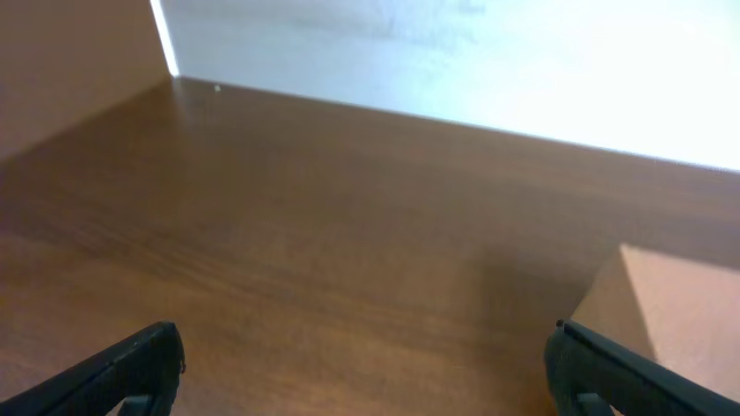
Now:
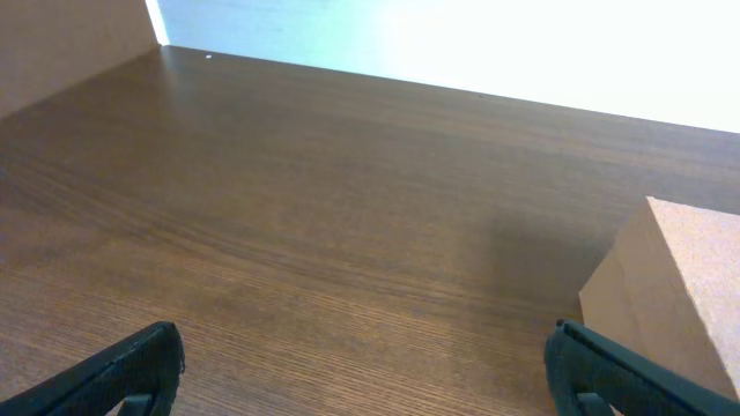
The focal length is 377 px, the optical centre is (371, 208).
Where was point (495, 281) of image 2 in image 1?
[485, 316]
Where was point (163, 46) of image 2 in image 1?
[175, 77]
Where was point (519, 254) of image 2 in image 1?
[509, 290]
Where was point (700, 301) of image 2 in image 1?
[660, 348]
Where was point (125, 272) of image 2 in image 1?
[141, 304]
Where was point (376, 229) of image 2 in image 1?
[375, 264]
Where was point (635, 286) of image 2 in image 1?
[609, 328]
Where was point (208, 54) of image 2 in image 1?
[217, 85]
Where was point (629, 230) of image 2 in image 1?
[605, 275]
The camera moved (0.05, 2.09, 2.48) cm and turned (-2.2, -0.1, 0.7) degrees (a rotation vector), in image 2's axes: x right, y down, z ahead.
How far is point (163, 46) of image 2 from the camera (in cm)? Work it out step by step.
Same point in image 1: (175, 77)
Lens distortion: small
With the camera's turn undone = (175, 77) rotated by (2.2, 0.1, -0.7) degrees = (171, 63)
Shift in y = 63 − 46 = 17 px
Pixels from centre = 63 − 208 = -145 px
Depth = (focal length × move down − pixels from centre × move ahead) ÷ shift = (377 × 2.09 − (-145) × 2.48) ÷ 17 = (787.93 − (-359.6)) ÷ 17 = 1147.53 ÷ 17 = 67.5 cm
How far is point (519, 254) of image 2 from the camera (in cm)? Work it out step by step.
Same point in image 1: (509, 290)
Lens distortion: small
With the camera's turn undone = (509, 290) rotated by (2.2, 0.1, -0.7) degrees = (510, 273)
Shift in y = 273 − 254 = 19 px
Pixels from centre = 273 − 208 = 65 px
Depth = (focal length × move down − pixels from centre × move ahead) ÷ shift = (377 × 2.09 − 65 × 2.48) ÷ 19 = (787.93 − 161.2) ÷ 19 = 626.73 ÷ 19 = 33.0 cm
